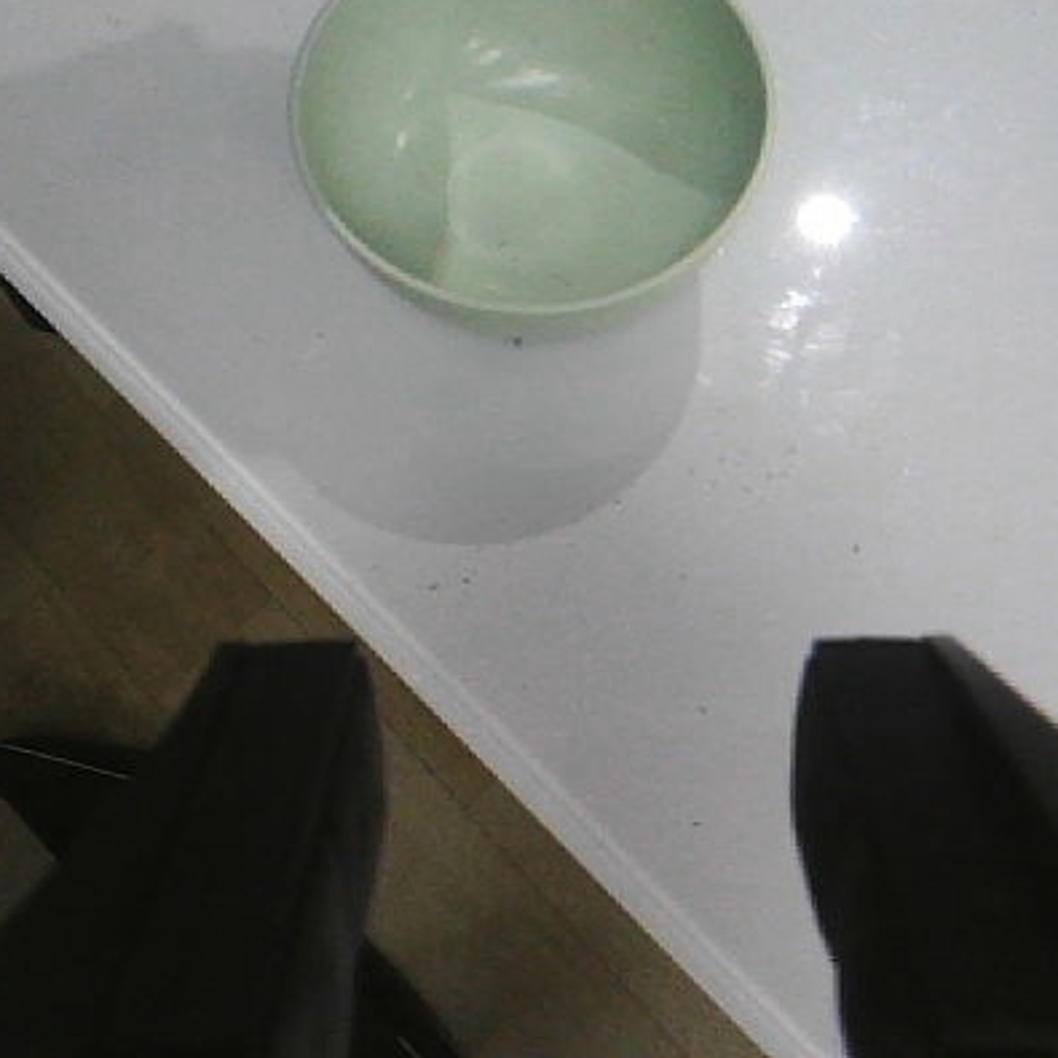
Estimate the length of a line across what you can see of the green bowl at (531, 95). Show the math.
True size ≈ 13.0 cm
Edge pixels: (293, 121), (764, 121)
Size in pixels = 764 - 293 = 471 px
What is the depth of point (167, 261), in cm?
41.3
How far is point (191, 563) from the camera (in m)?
1.113
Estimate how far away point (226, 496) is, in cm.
38.5
